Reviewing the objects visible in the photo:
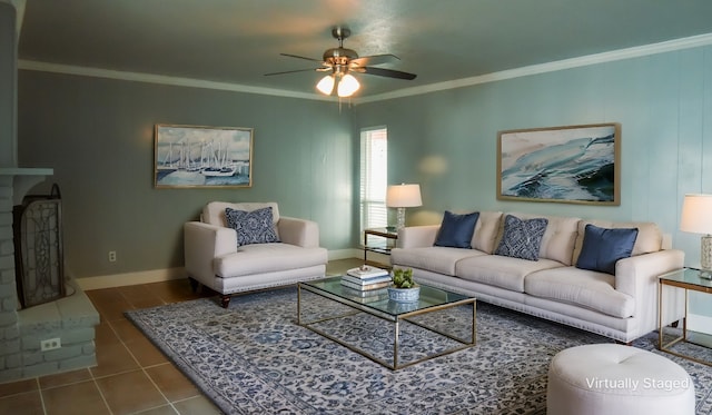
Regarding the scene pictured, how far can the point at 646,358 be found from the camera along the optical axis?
240cm

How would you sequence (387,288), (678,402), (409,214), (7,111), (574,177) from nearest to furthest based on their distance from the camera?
(678,402)
(7,111)
(387,288)
(574,177)
(409,214)

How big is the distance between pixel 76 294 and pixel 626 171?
464 cm

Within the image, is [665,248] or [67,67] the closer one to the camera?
[665,248]

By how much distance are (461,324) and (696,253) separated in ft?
6.47

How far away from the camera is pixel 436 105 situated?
609cm

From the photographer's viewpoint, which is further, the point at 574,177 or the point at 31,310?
the point at 574,177

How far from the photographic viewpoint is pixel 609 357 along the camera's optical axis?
2436 millimetres

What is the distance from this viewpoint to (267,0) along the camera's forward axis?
3193 millimetres

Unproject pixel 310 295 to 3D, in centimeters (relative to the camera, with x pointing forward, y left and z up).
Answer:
(513, 46, -90)

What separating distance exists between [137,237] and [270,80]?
2369 mm

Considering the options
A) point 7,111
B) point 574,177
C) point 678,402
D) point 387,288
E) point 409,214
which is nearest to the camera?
point 678,402

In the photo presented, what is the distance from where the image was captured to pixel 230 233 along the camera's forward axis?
16.0 ft

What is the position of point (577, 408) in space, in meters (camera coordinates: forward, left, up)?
(2.18, -0.97, -0.88)

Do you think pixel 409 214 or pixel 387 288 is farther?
pixel 409 214

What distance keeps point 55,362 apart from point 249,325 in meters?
1.40

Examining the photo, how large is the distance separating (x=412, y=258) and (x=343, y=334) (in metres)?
1.39

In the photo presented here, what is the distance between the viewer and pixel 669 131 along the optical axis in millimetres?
4117

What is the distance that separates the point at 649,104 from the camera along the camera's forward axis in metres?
4.23

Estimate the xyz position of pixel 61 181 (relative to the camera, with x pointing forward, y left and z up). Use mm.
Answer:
(5164, 3040, 264)

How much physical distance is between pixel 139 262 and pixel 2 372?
2.63 m

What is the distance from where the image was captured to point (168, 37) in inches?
159

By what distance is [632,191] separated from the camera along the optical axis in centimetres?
435
